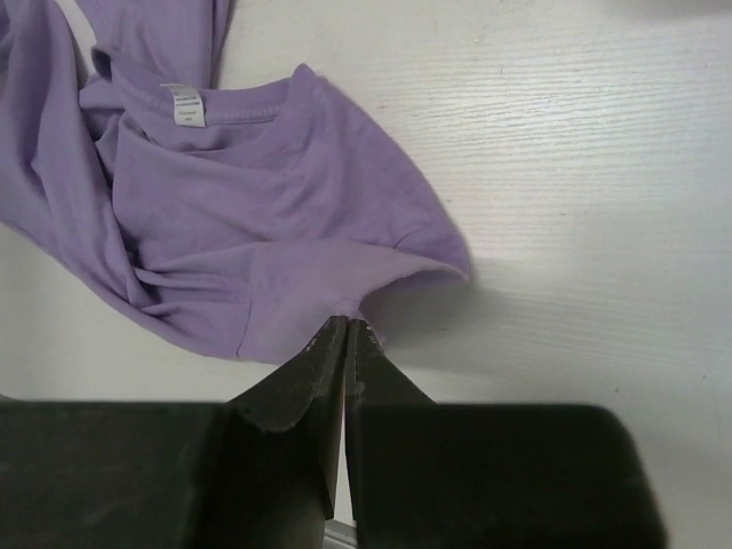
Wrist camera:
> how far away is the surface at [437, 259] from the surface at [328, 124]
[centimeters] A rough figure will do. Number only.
12
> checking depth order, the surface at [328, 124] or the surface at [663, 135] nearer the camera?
surface at [663, 135]
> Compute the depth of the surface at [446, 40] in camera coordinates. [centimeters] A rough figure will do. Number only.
27
